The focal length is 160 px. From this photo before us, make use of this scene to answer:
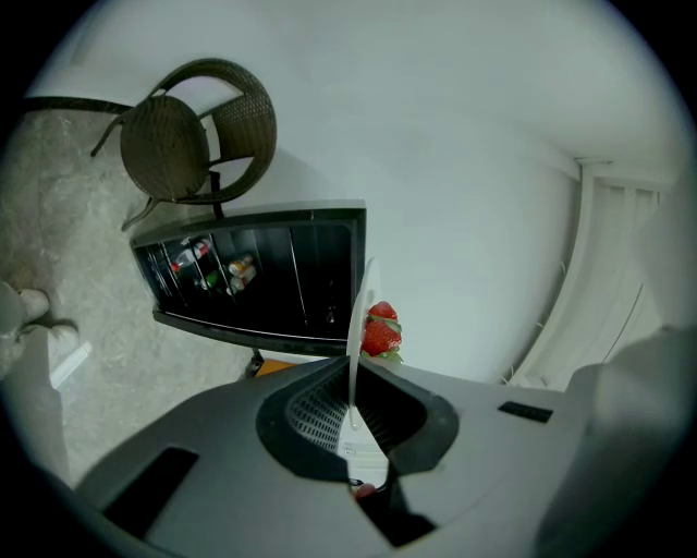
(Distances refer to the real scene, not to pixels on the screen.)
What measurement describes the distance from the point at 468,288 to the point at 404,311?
48.4cm

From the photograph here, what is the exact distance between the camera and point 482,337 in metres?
1.151

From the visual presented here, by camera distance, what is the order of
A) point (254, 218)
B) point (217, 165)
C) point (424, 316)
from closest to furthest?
point (254, 218) → point (217, 165) → point (424, 316)

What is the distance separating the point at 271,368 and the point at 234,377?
13.74 inches

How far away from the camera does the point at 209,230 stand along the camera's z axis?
421 mm

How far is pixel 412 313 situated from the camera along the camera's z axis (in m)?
1.114

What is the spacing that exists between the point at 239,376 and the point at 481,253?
7.117 feet

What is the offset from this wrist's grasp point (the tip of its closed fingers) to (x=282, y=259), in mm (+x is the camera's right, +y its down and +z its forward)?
(-317, -137, 614)

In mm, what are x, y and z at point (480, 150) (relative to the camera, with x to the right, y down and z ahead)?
(752, -730, 647)

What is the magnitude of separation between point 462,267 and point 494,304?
0.486 metres

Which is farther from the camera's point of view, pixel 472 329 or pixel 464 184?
pixel 472 329

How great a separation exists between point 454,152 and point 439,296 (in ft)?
2.962

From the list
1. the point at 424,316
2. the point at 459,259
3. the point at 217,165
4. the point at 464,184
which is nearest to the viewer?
the point at 217,165

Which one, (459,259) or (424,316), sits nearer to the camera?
(459,259)

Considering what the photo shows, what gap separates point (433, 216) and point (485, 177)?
1.366ft

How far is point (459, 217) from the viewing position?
2.719ft

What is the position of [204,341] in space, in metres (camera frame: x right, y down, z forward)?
(-1.023, 0.449, 0.890)

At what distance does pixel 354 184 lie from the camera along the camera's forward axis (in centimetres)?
80.1

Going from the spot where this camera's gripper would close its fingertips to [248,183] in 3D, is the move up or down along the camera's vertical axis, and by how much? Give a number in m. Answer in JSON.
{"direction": "up", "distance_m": 0.458}

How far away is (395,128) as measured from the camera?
663 millimetres

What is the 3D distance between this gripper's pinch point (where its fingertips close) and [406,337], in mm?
1241

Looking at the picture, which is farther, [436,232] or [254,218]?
[436,232]

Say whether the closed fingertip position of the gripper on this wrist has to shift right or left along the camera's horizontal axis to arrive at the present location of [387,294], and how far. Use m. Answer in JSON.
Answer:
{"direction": "right", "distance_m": 0.243}

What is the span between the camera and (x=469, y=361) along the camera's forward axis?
1.271 m

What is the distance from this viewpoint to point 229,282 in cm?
65.6

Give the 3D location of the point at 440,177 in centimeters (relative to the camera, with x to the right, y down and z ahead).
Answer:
(49.8, -55.4, 75.0)

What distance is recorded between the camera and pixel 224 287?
672 mm
